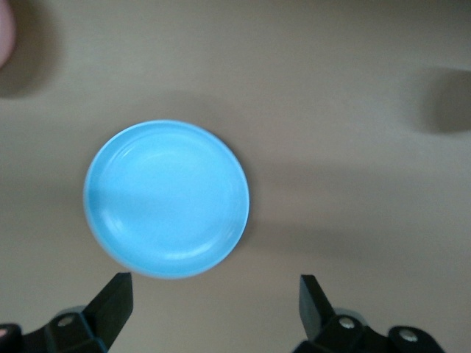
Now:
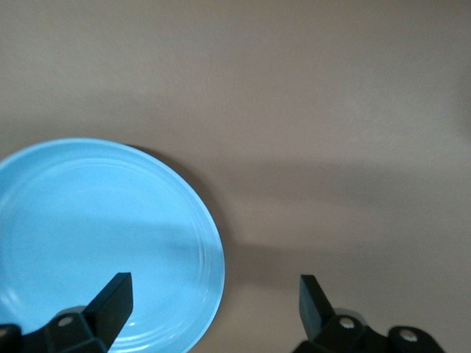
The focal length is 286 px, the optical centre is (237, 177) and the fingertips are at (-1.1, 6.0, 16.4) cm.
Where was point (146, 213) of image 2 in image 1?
[199, 172]
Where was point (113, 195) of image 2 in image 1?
[178, 158]
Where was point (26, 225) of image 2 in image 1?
[122, 174]
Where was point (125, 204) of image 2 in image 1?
[186, 164]
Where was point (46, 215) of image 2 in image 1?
[135, 168]
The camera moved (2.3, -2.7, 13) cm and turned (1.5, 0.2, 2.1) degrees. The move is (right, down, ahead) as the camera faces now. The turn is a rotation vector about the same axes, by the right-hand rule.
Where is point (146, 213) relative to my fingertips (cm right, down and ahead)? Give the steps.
In image 1: (199, 172)
Lens distortion: small
With the camera's turn undone = (199, 172) rotated by (-1.5, -0.2, -2.1) degrees = (198, 181)
Shift in x = 198 - 146 = 52 px
Pixels from centre = 198 - 237 = -39 px
Depth = (focal length * move right - pixels from centre * move ahead) / shift = (286 * 2.3 - (-39) * 13) / 52 = (657.8 - (-507)) / 52 = 1164.8 / 52 = 22.4 cm
Right of the camera = (x - centre x) * depth / focal length = (146 - 237) * 22.4 / 286 = -7.1 cm
Down from the camera = (y - centre y) * depth / focal length = (213 - 177) * 22.4 / 286 = 2.8 cm
Offset = (right, down, depth) - fingertips = (-7.1, 2.8, 22.4) - (-1.1, 6.0, 16.4) = (-6.0, -3.2, 6.0) cm
Between the fingers? no
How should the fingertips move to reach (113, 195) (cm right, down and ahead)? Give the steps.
In image 1: (178, 158)
Lens distortion: small
With the camera's turn undone = (178, 158) rotated by (-1.5, -0.2, -2.1) degrees = (177, 168)
Shift in x = 177 - 113 = 64 px
Pixels from centre = 177 - 237 = -60 px
Depth = (focal length * move right - pixels from centre * move ahead) / shift = (286 * 2.3 - (-60) * 13) / 64 = (657.8 - (-780)) / 64 = 1437.8 / 64 = 22.5 cm
Right of the camera = (x - centre x) * depth / focal length = (113 - 237) * 22.5 / 286 = -9.8 cm
Down from the camera = (y - centre y) * depth / focal length = (195 - 177) * 22.5 / 286 = 1.4 cm
Offset = (right, down, depth) - fingertips = (-9.8, 1.4, 22.5) - (-1.1, 6.0, 16.4) = (-8.7, -4.6, 6.1) cm
Between the fingers? no
